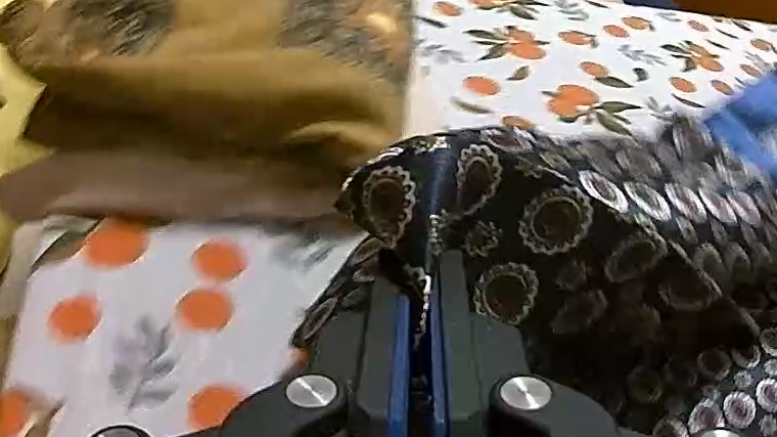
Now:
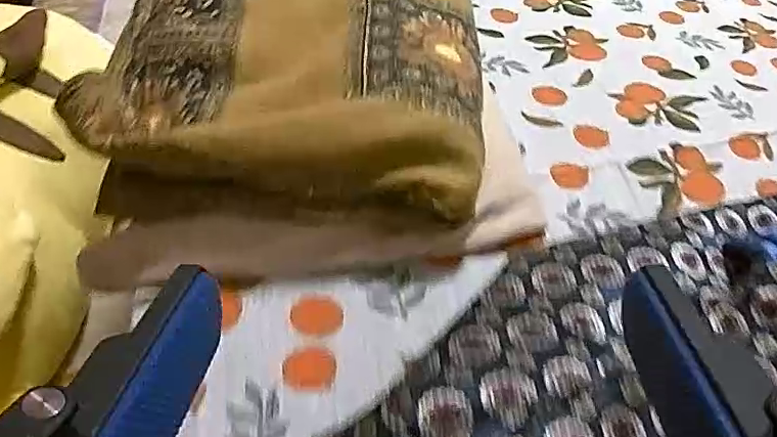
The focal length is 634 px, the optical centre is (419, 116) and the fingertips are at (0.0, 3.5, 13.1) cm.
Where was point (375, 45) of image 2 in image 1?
[311, 5]
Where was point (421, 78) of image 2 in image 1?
[351, 39]
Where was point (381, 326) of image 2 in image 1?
[282, 280]
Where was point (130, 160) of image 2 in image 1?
[61, 87]
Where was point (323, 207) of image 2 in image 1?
[240, 152]
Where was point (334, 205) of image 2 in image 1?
[251, 152]
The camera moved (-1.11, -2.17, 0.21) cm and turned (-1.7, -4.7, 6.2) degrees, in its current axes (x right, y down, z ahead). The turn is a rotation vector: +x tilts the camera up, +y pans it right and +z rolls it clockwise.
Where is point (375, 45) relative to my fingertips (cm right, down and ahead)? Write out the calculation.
Match in image 1: (311, 5)
Lens distortion: small
With the camera's turn undone = (311, 5) rotated by (1.7, 4.7, -6.2) degrees = (351, -4)
Parallax in y = -4 - 45 = -49 px
Pixels from centre = -4 - 116 = -120 px
Depth = (focal length × move down - pixels from centre × move ahead) / parallax = (634 × (-2.17) - (-120) × 0.21) / (-49) = (-1375.78 - (-25.2)) / (-49) = -1350.58 / (-49) = 27.6 cm
Right of the camera = (x - centre x) × depth / focal length = (375 - 419) × 27.6 / 634 = -1.9 cm
Down from the camera = (y - centre y) × depth / focal length = (45 - 116) × 27.6 / 634 = -3.1 cm
From the fingertips = (right, down, depth) - fingertips = (-1.9, -3.1, 27.6) - (0.0, 3.5, 13.1) = (-1.9, -6.6, 14.5) cm
Would closing now pinch that exact spot? no
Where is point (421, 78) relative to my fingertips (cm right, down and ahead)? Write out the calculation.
Match in image 1: (351, 39)
Lens distortion: small
With the camera's turn undone = (351, 39) rotated by (1.7, 4.7, -6.2) degrees = (394, 25)
Parallax in y = 25 - 78 = -53 px
Pixels from centre = 25 - 116 = -91 px
Depth = (focal length × move down - pixels from centre × move ahead) / parallax = (634 × (-2.17) - (-91) × 0.21) / (-53) = (-1375.78 - (-19.11)) / (-53) = -1356.67 / (-53) = 25.6 cm
Right of the camera = (x - centre x) × depth / focal length = (421 - 419) × 25.6 / 634 = 0.1 cm
Down from the camera = (y - centre y) × depth / focal length = (78 - 116) × 25.6 / 634 = -1.5 cm
From the fingertips = (right, down, depth) - fingertips = (0.1, -1.5, 25.6) - (0.0, 3.5, 13.1) = (0.1, -5.0, 12.5) cm
Would closing now pinch that exact spot? no
